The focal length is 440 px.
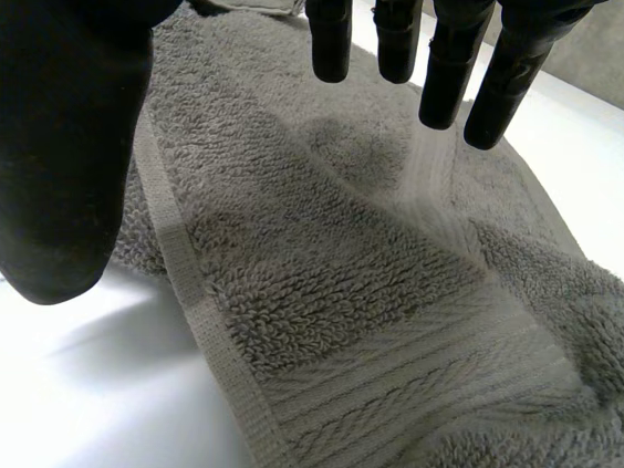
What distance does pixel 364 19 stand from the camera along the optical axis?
0.63 m

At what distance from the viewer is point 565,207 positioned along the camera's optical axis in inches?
15.46

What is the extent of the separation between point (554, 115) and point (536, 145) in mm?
97

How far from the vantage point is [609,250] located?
0.36 metres

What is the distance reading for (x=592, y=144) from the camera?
19.23 inches

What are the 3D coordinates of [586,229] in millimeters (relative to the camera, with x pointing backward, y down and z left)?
(-372, -4, -237)

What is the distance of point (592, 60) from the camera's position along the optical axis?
60.1 centimetres

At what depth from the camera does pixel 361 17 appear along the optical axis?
2.091ft

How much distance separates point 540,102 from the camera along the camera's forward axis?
545 mm

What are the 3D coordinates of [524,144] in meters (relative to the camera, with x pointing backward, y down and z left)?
(-0.463, -0.095, -0.227)

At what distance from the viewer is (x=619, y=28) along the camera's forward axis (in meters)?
0.57

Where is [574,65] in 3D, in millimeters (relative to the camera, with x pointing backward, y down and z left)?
(-617, -239, -373)

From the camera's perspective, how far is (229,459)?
187 mm
